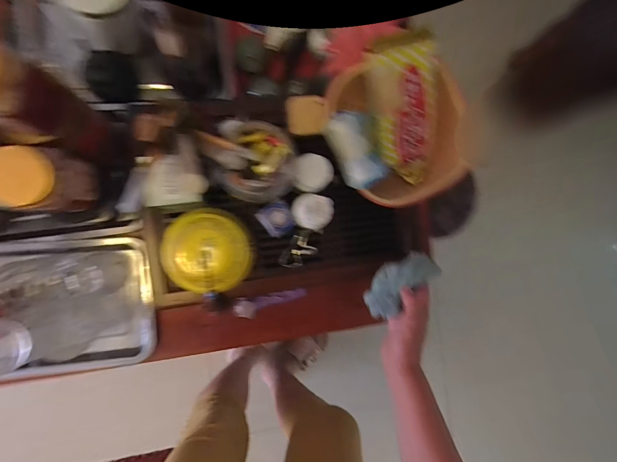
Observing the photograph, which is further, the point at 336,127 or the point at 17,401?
the point at 17,401

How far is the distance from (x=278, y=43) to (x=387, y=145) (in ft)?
0.858

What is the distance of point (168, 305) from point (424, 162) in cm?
46.2

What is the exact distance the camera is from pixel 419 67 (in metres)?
0.429

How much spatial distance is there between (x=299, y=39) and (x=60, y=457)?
1297mm

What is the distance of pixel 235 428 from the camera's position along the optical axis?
58.6 centimetres

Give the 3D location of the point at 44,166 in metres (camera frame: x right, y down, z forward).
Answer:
(-0.271, -0.066, 0.330)

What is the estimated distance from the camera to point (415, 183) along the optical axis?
51.4cm

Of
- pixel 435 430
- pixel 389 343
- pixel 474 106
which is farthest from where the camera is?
pixel 474 106

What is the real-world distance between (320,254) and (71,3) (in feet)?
1.645

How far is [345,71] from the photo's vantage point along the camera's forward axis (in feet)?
1.482

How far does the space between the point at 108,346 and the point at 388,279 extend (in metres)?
0.472

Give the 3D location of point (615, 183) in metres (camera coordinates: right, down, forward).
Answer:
(0.873, -0.134, 0.912)

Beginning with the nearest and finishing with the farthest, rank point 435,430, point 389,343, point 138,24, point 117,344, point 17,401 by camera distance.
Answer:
point 435,430 → point 389,343 → point 138,24 → point 117,344 → point 17,401

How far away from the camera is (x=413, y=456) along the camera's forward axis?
36.6cm

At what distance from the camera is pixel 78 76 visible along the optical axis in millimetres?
527

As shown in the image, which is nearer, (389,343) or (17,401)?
(389,343)

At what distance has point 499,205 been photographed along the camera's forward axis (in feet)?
3.802

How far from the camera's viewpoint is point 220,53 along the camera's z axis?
0.565 meters

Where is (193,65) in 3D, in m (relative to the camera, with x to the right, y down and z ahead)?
(-0.197, -0.282, 0.547)

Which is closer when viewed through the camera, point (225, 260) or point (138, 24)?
point (225, 260)

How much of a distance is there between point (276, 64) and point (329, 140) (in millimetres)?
225

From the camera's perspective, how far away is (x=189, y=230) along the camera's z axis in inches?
17.21
